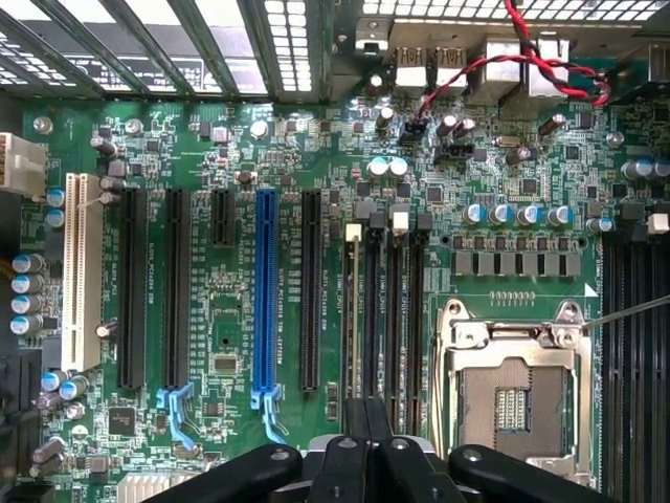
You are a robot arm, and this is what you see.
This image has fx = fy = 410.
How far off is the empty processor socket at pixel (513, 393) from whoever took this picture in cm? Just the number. 19.4
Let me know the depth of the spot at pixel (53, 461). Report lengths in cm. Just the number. 18.6
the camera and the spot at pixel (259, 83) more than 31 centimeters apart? no
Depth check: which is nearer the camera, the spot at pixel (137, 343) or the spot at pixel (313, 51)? spot at pixel (313, 51)
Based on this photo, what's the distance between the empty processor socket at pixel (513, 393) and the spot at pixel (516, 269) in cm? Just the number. 5.9
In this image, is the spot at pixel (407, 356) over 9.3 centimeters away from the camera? yes
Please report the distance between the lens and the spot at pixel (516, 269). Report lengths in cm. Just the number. 19.4
